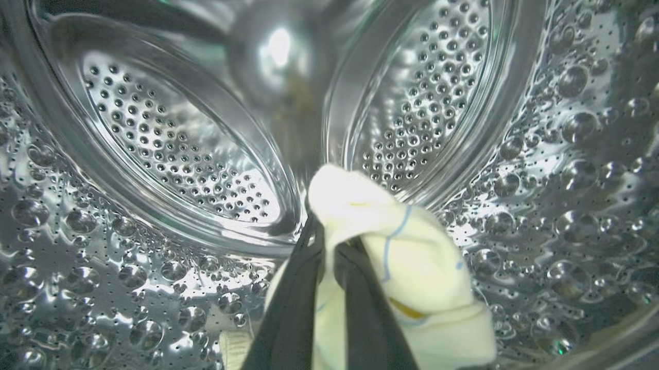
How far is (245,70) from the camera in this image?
0.27m

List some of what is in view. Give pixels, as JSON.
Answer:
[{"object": "steel drum", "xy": [175, 154]}, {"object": "cream garment", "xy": [417, 257]}]

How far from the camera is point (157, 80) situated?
0.897ft

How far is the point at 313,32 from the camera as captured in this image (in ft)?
0.83

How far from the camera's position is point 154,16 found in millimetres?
235

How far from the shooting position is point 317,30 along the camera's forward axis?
0.25 m

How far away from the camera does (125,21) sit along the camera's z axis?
235 millimetres

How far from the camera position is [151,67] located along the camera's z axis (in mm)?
266
